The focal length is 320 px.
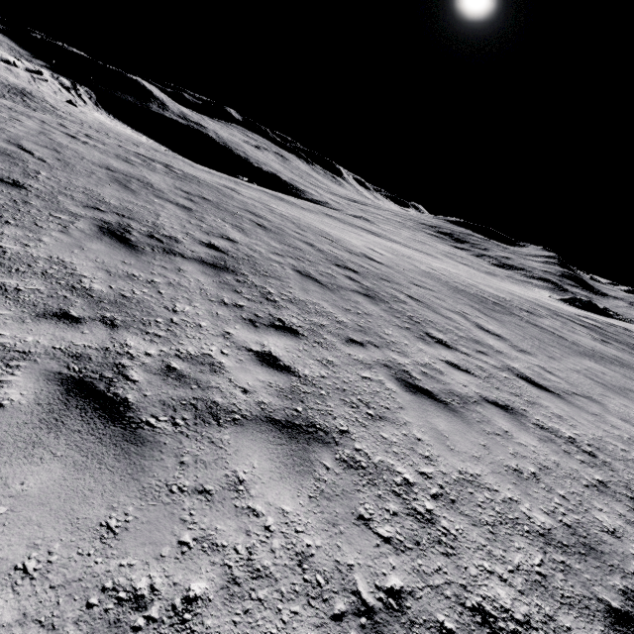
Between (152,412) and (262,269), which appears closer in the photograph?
(152,412)

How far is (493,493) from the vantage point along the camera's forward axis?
3.38 meters

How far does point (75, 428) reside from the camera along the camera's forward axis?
2355mm

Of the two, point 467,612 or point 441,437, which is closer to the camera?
point 467,612

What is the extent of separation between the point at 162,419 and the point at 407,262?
1664 cm

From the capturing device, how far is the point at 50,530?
177cm

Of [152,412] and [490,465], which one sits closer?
[152,412]

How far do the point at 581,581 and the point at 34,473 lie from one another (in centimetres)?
439

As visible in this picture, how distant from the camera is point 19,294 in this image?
11.3ft

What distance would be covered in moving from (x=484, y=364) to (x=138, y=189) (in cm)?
1008

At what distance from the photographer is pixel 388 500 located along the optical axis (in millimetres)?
2811

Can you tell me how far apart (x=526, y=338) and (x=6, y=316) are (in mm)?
13454

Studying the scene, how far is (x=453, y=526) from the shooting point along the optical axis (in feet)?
9.23

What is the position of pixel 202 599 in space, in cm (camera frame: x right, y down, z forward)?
(-63, 156, 175)

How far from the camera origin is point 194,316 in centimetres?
440

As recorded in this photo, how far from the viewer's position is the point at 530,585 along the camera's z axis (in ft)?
8.40

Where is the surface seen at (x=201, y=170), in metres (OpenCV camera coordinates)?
(-17.35, -21.97, 47.66)

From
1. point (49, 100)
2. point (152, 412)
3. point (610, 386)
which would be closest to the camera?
point (152, 412)

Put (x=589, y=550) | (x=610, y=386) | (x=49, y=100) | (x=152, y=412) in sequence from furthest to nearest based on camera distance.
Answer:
(x=49, y=100), (x=610, y=386), (x=589, y=550), (x=152, y=412)

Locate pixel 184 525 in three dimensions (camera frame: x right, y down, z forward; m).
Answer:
(-0.85, 1.35, 2.04)

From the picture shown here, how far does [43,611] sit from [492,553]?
311 cm

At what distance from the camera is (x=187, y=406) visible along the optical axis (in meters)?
2.94

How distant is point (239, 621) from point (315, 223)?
17354mm
